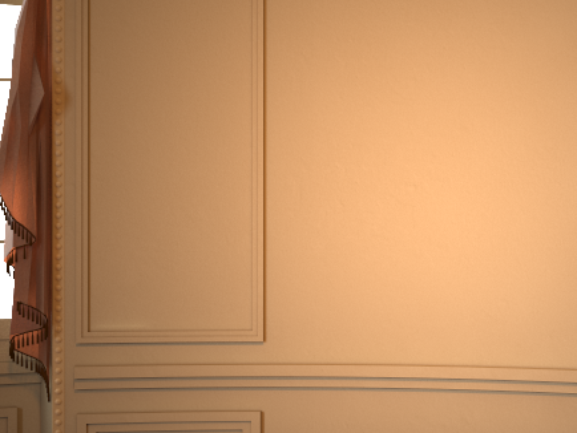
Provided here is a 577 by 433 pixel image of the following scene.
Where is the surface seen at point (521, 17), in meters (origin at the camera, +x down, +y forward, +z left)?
(-0.74, 4.34, -0.87)

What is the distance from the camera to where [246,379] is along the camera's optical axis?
454 centimetres

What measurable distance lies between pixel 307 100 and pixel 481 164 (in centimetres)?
72

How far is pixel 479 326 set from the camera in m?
4.37

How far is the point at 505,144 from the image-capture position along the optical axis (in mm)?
4351

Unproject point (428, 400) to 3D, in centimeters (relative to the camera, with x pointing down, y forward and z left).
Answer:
(70, 443, -53)

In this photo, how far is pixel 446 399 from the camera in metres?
4.41

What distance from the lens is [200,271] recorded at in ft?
15.0

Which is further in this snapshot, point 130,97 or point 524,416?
point 130,97

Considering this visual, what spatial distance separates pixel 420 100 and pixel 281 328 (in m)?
1.02

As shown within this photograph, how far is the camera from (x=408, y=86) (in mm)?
4477

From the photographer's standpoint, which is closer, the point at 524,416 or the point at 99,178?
the point at 524,416

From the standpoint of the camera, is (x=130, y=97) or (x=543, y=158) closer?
(x=543, y=158)

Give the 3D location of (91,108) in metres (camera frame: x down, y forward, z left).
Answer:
(-0.41, 4.59, 0.73)

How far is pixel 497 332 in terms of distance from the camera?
435 cm

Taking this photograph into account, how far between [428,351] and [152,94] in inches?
56.5

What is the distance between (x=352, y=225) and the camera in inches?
178

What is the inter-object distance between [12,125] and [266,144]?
92cm

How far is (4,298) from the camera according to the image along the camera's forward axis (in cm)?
477

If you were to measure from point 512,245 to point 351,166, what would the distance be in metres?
0.69

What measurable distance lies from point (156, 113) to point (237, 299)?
772 mm
